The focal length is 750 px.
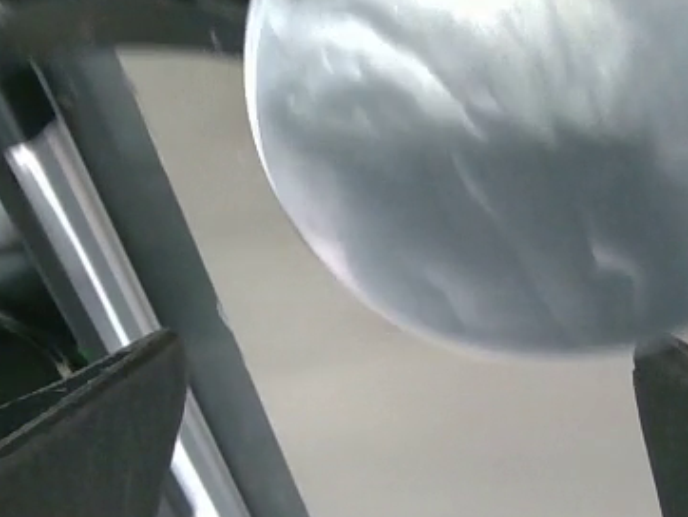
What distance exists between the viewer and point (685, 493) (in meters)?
0.118

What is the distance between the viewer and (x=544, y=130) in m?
0.098

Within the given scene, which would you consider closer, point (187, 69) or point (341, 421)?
point (187, 69)

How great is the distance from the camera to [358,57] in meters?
0.099

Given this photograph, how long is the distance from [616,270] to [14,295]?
0.714ft

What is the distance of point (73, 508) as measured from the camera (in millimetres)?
106

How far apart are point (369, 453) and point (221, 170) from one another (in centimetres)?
12.3

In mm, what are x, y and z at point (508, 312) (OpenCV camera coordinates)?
(26, 8, 114)

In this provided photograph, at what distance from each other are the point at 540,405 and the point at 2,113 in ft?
0.647

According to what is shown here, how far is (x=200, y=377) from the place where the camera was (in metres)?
0.303

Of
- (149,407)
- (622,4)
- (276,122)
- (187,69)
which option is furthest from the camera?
(187,69)

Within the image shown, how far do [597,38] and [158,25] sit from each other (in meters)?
0.081

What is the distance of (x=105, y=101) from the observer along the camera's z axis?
24.1 cm

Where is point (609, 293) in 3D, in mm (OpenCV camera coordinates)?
(40, 5, 108)

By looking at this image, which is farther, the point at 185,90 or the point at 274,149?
the point at 185,90

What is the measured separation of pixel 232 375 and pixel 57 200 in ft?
0.298

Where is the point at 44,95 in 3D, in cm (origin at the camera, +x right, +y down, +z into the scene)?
(-9.5, -5.2, 24.7)

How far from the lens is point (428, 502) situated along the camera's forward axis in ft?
0.962

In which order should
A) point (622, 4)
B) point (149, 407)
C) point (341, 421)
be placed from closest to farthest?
1. point (622, 4)
2. point (149, 407)
3. point (341, 421)

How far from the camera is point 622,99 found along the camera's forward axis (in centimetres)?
9.3

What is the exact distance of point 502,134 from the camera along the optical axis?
99 millimetres
